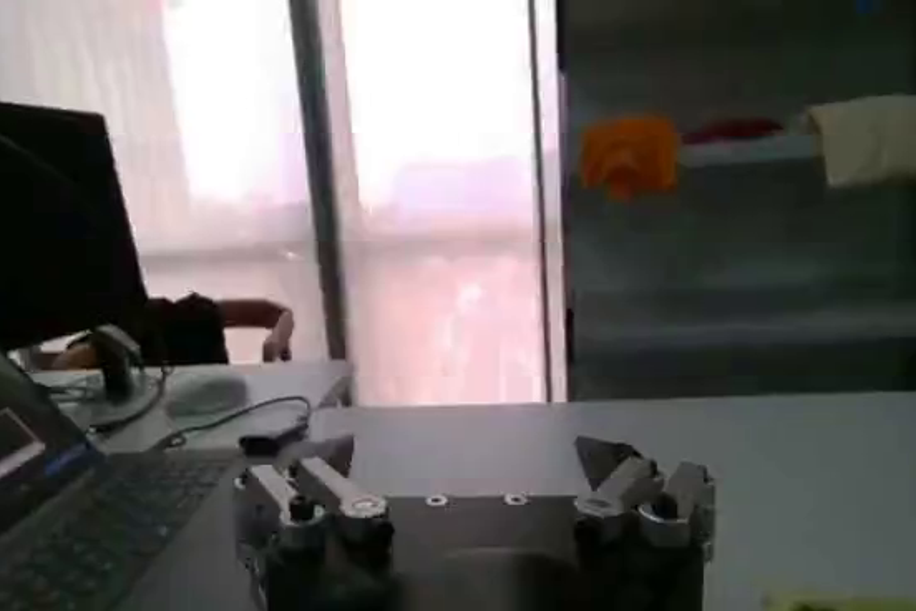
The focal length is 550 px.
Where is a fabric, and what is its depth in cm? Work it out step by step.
Position in the image: (880, 131)
Endpoints: (871, 99), (883, 179)
Size in the image = √((883 - 871)² + (179 - 99)²) = 81 px
True size ≈ 15.1 cm
Depth = focal length · true size / size in the image = 550 · 15.1 / 81 = 102.5 cm
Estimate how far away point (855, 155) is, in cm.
102.1
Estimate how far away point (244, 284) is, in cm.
189.9
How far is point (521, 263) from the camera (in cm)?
171.8
